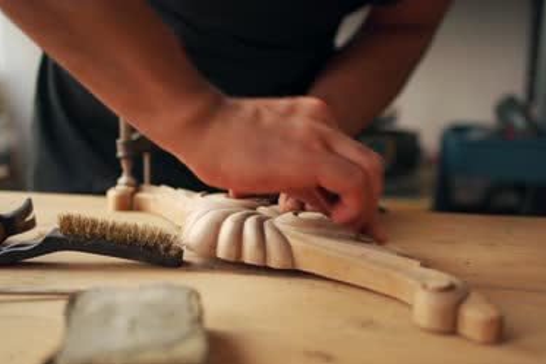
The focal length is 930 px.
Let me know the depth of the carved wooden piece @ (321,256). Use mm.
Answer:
It's roughly 762 millimetres from the lens.
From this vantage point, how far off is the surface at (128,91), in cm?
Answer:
That's 71.9 centimetres.
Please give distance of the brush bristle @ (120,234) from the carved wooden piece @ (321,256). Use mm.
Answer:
They're about 170 millimetres apart.
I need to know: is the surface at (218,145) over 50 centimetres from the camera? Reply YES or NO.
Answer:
YES
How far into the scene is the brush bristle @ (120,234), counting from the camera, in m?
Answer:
Approximately 0.780 metres.
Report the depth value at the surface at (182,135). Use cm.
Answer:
It's about 72.0 centimetres away.
